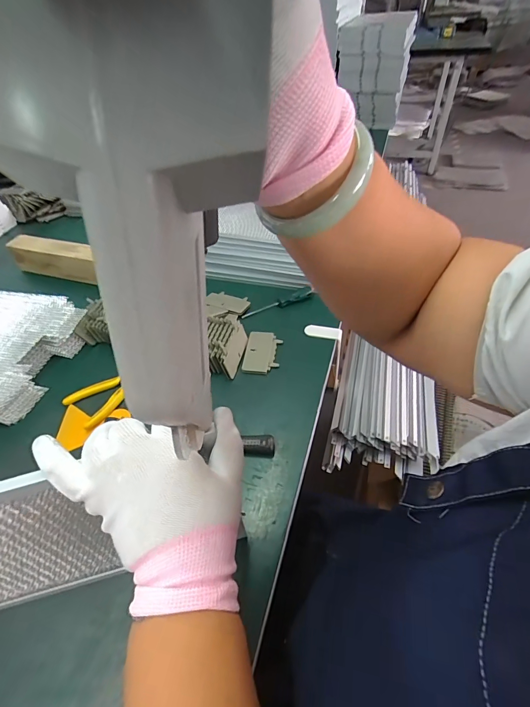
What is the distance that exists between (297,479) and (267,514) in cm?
5.7

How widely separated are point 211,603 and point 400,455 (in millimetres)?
479

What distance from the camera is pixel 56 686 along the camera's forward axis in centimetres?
33.3

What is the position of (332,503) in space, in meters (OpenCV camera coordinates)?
(0.098, 0.218, 0.517)

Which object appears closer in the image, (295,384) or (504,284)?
(504,284)

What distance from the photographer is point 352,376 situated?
61.1 centimetres

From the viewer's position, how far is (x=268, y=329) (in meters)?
0.612

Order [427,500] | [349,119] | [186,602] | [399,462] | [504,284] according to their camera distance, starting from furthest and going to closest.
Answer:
[399,462]
[427,500]
[504,284]
[186,602]
[349,119]

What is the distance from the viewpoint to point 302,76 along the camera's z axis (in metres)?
0.127

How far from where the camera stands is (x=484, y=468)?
0.719 ft

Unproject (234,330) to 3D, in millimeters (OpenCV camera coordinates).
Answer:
(-49, -36, 561)

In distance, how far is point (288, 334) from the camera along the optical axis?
60.2 cm

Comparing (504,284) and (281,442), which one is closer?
(504,284)

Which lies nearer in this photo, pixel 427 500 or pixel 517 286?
pixel 517 286

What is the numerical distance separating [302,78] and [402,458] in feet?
1.969

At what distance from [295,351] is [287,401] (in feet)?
0.331

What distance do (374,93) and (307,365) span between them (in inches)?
45.03

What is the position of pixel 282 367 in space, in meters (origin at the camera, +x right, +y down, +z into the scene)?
(0.027, 0.023, 0.560)

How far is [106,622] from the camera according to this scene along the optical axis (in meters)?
0.365

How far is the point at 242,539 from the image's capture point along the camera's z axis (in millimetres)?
400

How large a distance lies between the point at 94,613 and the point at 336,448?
1.380ft

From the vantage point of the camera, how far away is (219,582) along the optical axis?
0.715ft

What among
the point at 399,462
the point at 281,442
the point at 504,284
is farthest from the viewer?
the point at 399,462
